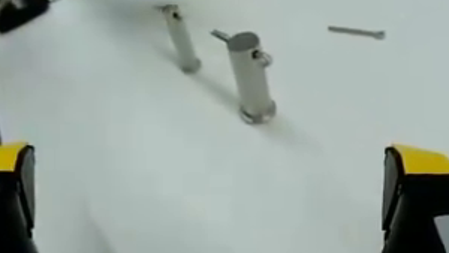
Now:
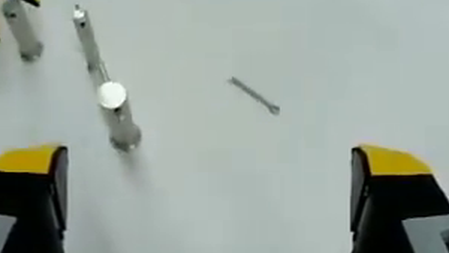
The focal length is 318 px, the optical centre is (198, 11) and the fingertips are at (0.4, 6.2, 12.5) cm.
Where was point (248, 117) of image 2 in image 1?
[359, 49]
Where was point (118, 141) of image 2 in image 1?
[251, 114]
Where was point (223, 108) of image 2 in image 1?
[336, 50]
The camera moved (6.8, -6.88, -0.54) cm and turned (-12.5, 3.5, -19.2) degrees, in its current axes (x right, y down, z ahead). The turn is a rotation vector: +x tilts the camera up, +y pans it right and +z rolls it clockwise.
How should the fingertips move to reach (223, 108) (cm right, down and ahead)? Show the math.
Same point in image 1: (336, 50)
Lens distortion: noticeable, but triangulation still works here
Corrected for the turn = (336, 50) rotated by (12.5, -3.5, 19.2) degrees = (303, 20)
Shift in y = 20 - 108 = -88 px
Pixels from centre = 20 - 11 = 9 px
Depth = (focal length * move down - pixels from centre * move ahead) / shift = (318 * (-6.88) - 9 * (-0.54)) / (-88) = (-2187.84 - (-4.86)) / (-88) = -2182.98 / (-88) = 24.8 cm
Right of the camera ≈ 2.0 cm
Down from the camera ≈ 7.9 cm
From the fingertips = (right, down, depth) - fingertips = (2.0, 7.9, 24.8) - (0.4, 6.2, 12.5) = (1.6, 1.7, 12.3) cm
Between the fingers? no
